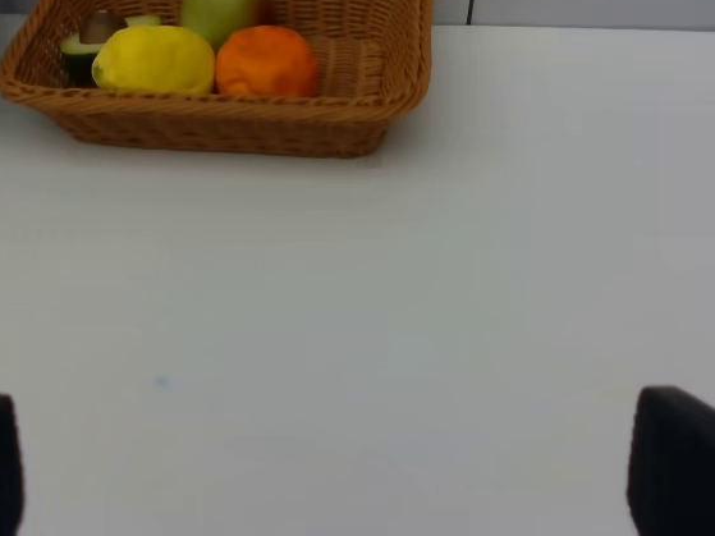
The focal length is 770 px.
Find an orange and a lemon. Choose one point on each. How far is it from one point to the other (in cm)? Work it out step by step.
Orange: at (264, 59), depth ≈ 53.2 cm
Lemon: at (150, 59), depth ≈ 53.2 cm
Difference across the image ≈ 7.8 cm
Depth difference = 53.2 − 53.2 = 0.0 cm
Distance = √(difference across the image² + depth difference²) = √(7.8² + 0.0²) = 7.8 cm
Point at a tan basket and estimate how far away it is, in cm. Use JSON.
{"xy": [361, 8], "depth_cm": 62.9}
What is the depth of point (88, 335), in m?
0.459
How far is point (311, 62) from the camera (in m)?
0.556
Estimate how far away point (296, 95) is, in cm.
54.5
